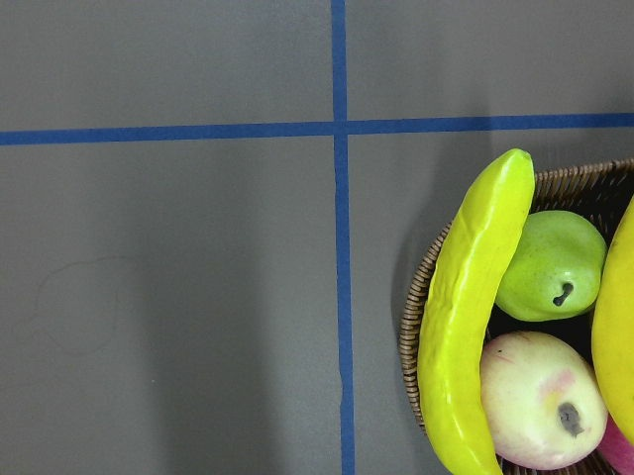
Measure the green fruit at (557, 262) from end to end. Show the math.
True size ≈ 6.9 cm
Edges: (538, 321), (574, 213)
Size in pixels = √((574 - 538)² + (321 - 213)²) = 114 px
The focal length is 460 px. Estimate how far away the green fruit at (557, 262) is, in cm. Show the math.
Distance from the camera = focal length · true size / size in pixels = 460 · 6.9 / 114 = 27.8 cm
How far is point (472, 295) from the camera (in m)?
0.26
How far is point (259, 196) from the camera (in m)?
0.34
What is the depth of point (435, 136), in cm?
33.5
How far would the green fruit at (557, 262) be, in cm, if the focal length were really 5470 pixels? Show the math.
Distance from the camera = focal length · true size / size in pixels = 5470 · 6.9 / 114 = 331.1 cm
